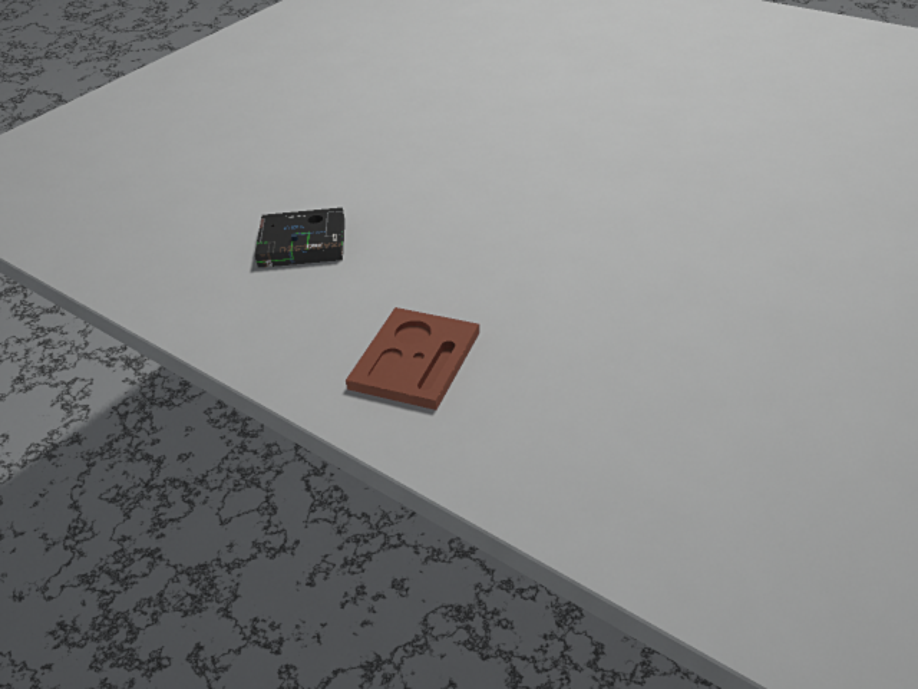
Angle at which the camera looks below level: 41°
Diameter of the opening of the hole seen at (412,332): 3.8 cm
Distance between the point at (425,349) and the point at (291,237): 25.2 cm
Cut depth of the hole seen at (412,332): 0.7 cm
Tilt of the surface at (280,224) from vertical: 90°
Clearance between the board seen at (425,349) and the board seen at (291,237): 12.7 cm
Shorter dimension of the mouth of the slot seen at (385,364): 2.2 cm
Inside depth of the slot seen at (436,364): 1.0 cm
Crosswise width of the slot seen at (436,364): 1.5 cm
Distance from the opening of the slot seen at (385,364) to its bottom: 0.4 cm
